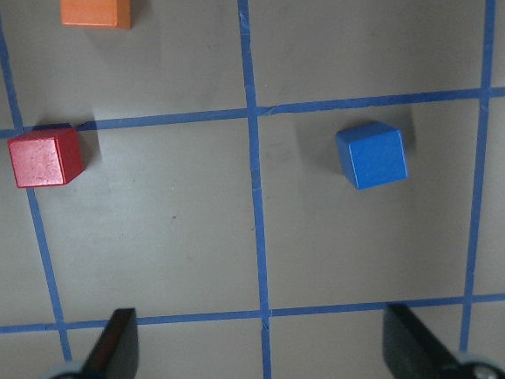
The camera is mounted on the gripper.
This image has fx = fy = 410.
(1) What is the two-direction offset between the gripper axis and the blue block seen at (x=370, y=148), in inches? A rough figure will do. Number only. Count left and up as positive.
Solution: [-5, 2]
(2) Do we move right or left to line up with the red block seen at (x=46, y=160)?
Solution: left
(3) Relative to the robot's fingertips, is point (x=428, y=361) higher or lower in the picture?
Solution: lower
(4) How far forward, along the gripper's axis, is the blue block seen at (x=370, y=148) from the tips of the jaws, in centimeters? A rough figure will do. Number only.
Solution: 22
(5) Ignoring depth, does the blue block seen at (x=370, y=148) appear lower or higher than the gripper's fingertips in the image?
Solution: higher
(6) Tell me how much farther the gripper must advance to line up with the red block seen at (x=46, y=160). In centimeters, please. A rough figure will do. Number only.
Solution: 23
